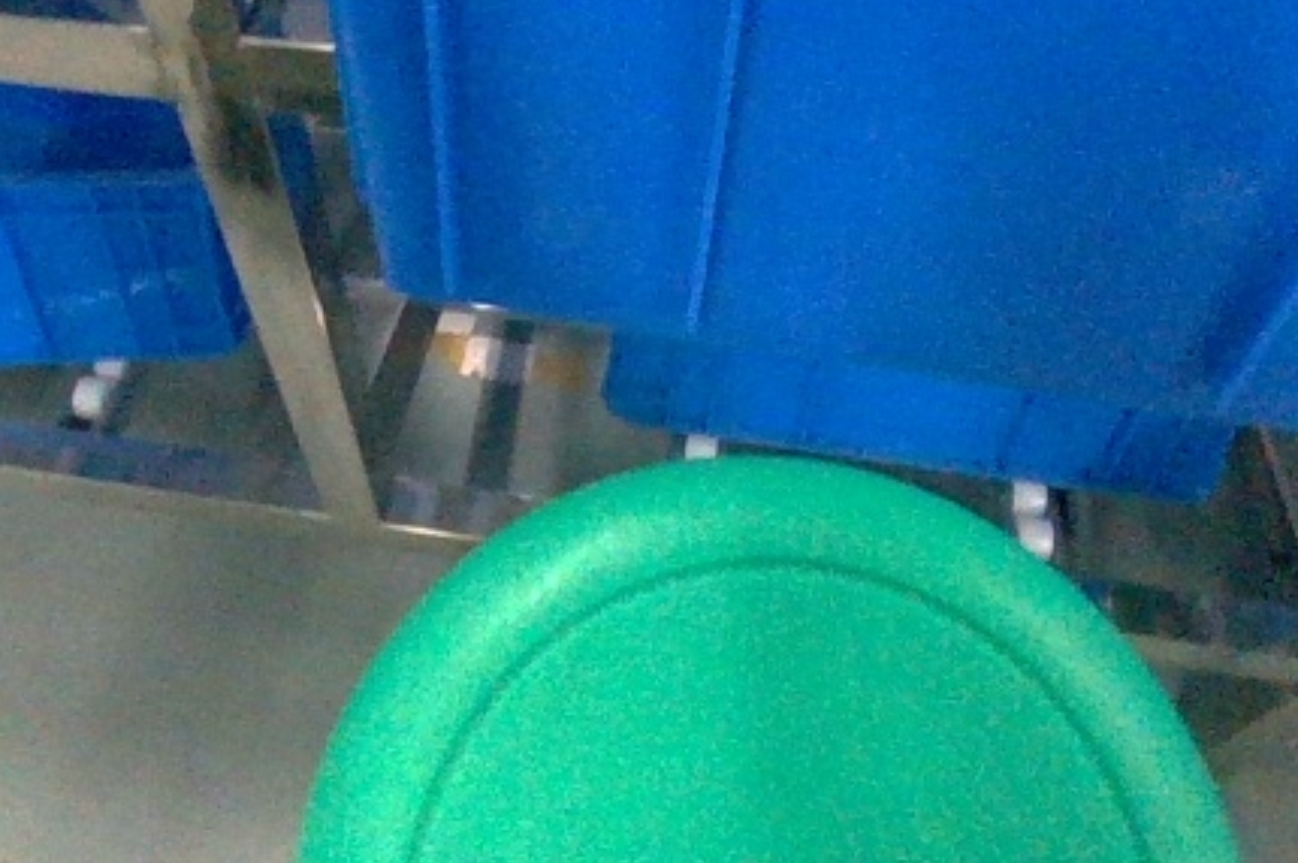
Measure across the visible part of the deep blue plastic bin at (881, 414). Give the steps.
Real size ≈ 41.4 cm
Edge pixels: (609, 373), (1224, 466)
Apparent size = √((1224 - 609)² + (466 - 373)²) = 622 px
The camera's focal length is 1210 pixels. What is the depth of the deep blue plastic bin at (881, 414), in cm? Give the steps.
Distance = focal length · real size / apparent size = 1210 · 41.4 / 622 = 80.5 cm
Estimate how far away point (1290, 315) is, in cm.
28.8
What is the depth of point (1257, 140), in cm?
25.5
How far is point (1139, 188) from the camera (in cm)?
26.9
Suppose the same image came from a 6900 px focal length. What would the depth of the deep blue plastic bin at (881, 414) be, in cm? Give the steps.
Distance = focal length · real size / apparent size = 6900 · 41.4 / 622 = 459.3 cm
